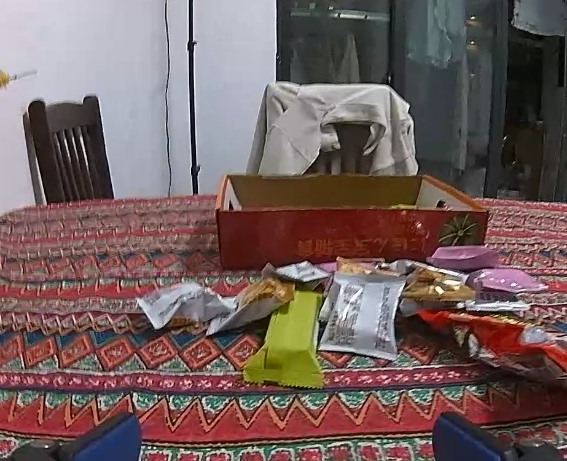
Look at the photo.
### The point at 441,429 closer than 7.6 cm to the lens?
no

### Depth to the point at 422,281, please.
37.4 cm

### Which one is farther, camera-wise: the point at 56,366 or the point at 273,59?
the point at 273,59

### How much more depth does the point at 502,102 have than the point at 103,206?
133.7 cm

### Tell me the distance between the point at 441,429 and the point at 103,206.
80.6 cm

